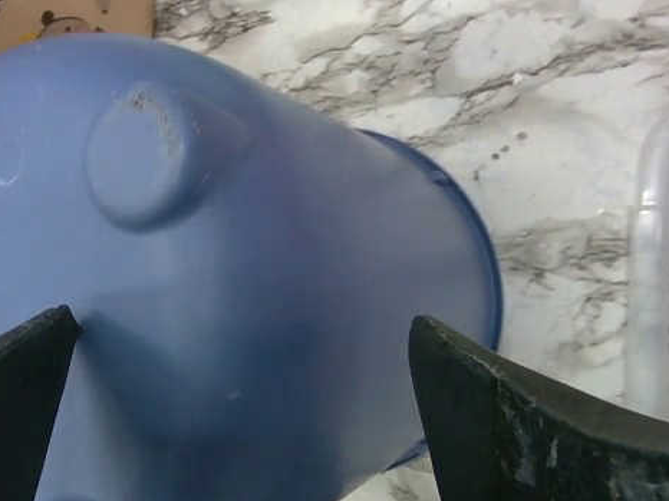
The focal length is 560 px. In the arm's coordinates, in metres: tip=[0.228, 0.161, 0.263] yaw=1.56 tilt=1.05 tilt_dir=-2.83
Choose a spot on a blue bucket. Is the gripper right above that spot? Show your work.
Blue bucket: pixel (241, 247)
Spot straight below the gripper: (242, 329)
Error right in the picture ~ 0.004 m
Error up in the picture ~ 0.021 m
Picture right, in the arm's axes = (cos(yaw), sin(yaw)) = (cos(1.56), sin(1.56)) = (0.011, 1.000)
Picture up, in the arm's axes = (-sin(yaw), cos(yaw)) = (-1.000, 0.011)
Move = error right * picture right + error up * picture up = 0.004 * (0.011, 1.000) + 0.021 * (-1.000, 0.011) = (-0.021, 0.004) m
New position = tip + move = (0.228, 0.161) + (-0.021, 0.004) = (0.207, 0.165) m
Length of the move = sqrt((-0.021)**2 + 0.004**2) = 0.021 m
Lined up (within 0.02 m)? 0.021 >= 0.02, so no
